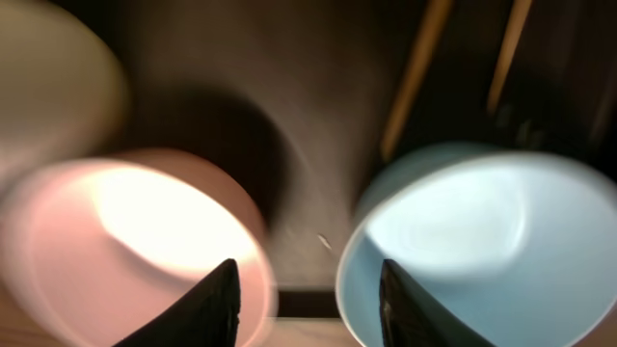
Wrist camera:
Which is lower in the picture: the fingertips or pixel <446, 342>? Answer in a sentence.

Pixel <446, 342> is lower in the picture.

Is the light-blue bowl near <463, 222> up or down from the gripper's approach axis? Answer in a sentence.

In the gripper's own frame, pointing straight at the light-blue bowl near <463, 222> requires the gripper to move down.

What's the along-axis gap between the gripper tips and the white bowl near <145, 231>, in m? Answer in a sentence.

The fingertips would draw even with the white bowl near <145, 231> after a forward move of 0.080m.

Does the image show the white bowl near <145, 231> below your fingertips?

No.

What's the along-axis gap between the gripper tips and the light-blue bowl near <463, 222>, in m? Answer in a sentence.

The fingertips would draw even with the light-blue bowl near <463, 222> after a forward move of 0.070m.

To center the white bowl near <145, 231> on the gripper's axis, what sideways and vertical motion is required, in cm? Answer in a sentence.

In the end effector's frame, pointing the fingers straight at the white bowl near <145, 231> calls for a shift of 9.5cm to the left and 3.7cm down.

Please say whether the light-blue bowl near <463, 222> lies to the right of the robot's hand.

yes

